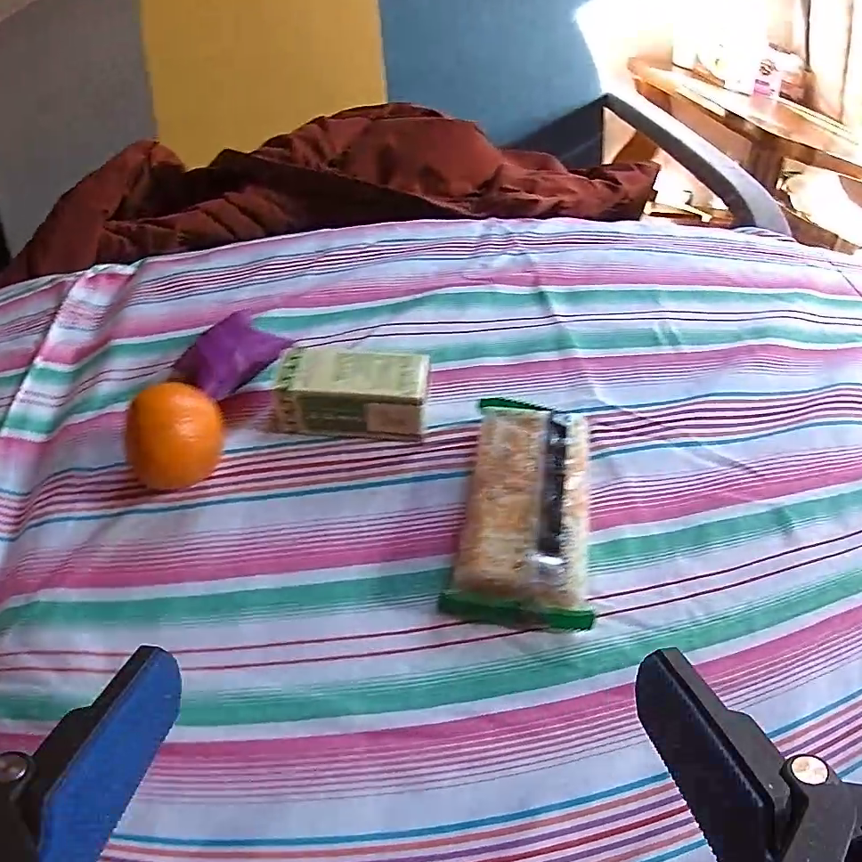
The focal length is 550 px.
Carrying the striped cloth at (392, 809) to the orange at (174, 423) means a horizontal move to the left in the frame.
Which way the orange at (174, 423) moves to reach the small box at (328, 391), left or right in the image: right.
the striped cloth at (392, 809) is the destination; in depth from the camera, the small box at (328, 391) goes closer
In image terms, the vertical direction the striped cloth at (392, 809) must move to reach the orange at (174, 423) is up.
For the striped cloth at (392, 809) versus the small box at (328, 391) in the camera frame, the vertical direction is down.
